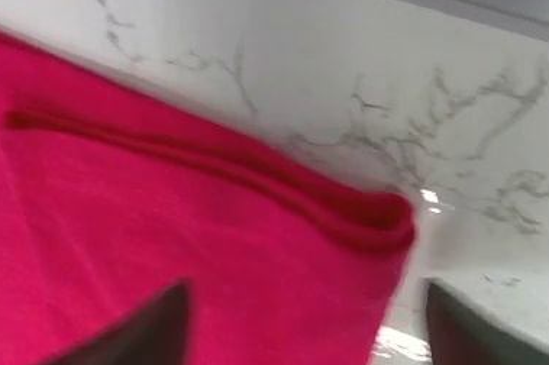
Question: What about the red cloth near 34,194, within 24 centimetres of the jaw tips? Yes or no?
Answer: Yes

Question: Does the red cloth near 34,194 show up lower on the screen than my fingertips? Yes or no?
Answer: No

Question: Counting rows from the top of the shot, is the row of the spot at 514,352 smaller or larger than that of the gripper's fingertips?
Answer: Larger

